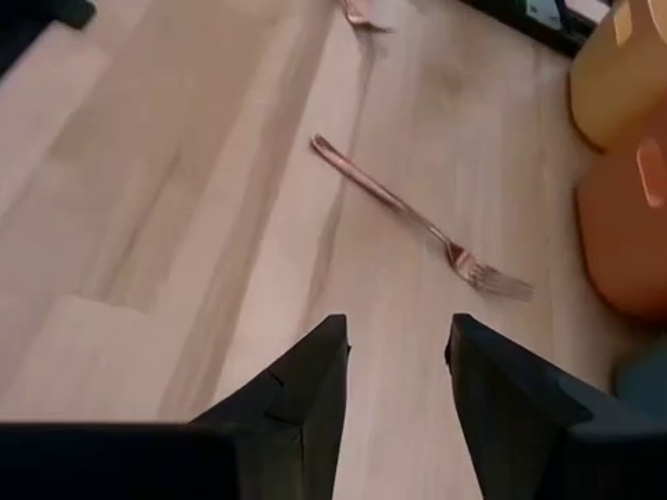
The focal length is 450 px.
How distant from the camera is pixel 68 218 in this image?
0.26 meters

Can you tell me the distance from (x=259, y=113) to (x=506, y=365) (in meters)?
0.31

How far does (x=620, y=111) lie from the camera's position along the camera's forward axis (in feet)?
1.40

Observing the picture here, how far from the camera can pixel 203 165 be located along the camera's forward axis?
0.31 m

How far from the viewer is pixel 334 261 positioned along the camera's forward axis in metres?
0.31

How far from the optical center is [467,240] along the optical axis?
35.5 cm

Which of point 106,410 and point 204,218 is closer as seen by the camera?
point 106,410

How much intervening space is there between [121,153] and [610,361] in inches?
15.39

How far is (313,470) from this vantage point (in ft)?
0.22

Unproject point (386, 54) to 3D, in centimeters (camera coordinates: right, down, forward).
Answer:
(5.2, -18.7, 42.9)

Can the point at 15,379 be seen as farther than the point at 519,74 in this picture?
No

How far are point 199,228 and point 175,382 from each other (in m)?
0.10

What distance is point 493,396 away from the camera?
0.249 ft

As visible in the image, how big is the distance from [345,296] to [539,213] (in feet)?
0.70

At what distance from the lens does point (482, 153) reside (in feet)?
1.35

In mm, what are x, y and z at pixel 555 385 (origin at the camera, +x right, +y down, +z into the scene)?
(35, 21, 68)

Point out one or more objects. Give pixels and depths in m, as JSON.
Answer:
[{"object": "fork", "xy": [423, 222], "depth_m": 0.346}]

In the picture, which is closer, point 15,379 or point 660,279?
point 15,379
